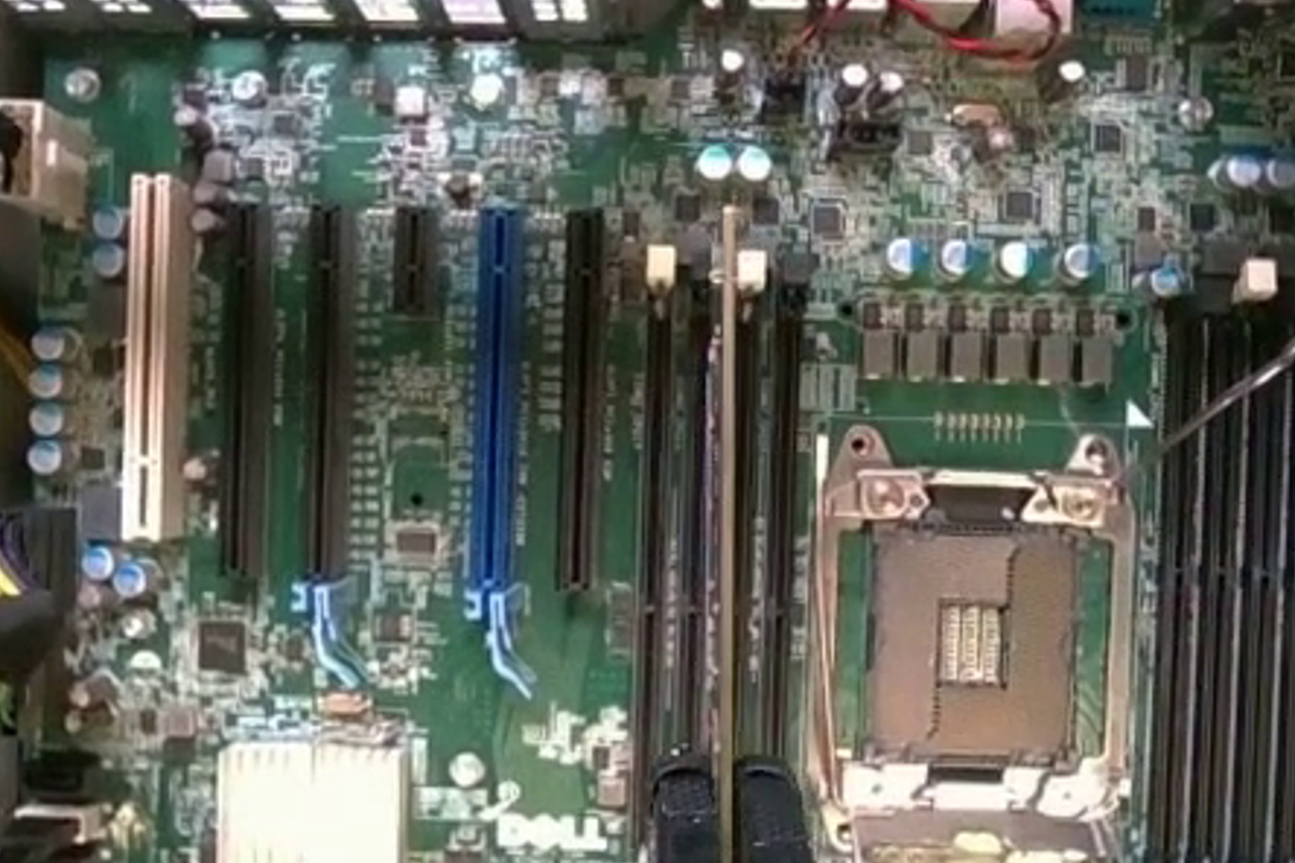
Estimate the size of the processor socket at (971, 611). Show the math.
Physical span ≈ 8.1 cm
Edges: (966, 809), (976, 471)
Span in pixels = √((976 − 966)² + (809 − 471)²) = 338 px
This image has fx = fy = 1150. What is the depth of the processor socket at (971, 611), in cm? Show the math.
Depth = focal length × physical span ÷ span in pixels = 1150 × 8.1 ÷ 338 = 27.6 cm
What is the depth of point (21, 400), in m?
0.28
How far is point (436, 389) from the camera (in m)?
0.28
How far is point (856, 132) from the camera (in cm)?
26.8
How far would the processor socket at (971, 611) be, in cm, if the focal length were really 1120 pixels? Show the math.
Depth = focal length × physical span ÷ span in pixels = 1120 × 8.1 ÷ 338 = 26.8 cm
